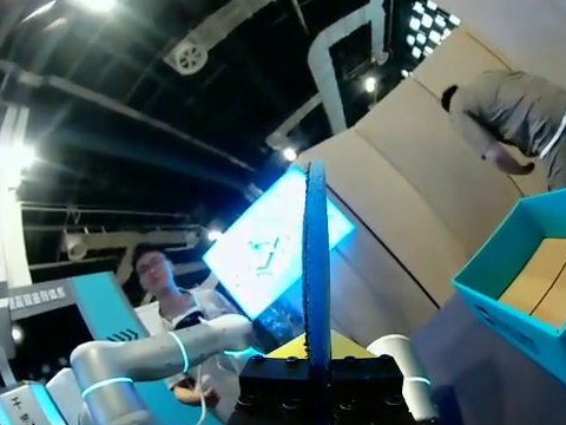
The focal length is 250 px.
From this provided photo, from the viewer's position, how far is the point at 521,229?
39.5 cm

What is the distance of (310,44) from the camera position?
415.3cm

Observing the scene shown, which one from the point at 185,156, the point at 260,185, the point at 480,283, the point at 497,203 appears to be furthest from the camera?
the point at 260,185

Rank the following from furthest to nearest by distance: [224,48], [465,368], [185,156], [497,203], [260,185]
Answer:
[260,185] → [185,156] → [224,48] → [497,203] → [465,368]

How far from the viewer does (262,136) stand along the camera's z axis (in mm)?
5664

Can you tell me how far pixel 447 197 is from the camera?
1821 mm

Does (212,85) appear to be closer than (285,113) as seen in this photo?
Yes

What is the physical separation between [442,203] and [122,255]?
18.752ft

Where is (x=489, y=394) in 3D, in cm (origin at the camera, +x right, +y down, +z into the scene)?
(33.5, 30.0, 21.7)

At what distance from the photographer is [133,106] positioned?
3.25 meters

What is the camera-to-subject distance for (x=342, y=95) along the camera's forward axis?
5.53 m

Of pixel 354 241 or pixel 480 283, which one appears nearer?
pixel 480 283

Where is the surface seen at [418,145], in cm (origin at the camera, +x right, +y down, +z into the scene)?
(116.5, -62.6, 191.9)

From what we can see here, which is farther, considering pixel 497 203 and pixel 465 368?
pixel 497 203

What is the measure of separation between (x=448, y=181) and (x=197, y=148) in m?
4.50

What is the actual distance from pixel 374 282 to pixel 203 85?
13.481ft

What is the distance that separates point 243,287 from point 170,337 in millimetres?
1368

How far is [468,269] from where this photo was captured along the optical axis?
0.44m

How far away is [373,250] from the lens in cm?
168.9

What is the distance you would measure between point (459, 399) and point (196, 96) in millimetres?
4794

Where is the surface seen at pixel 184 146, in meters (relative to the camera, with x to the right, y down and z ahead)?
(-1.983, -1.323, 4.582)

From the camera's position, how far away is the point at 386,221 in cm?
176.0

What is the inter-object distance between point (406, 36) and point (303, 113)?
3056 mm
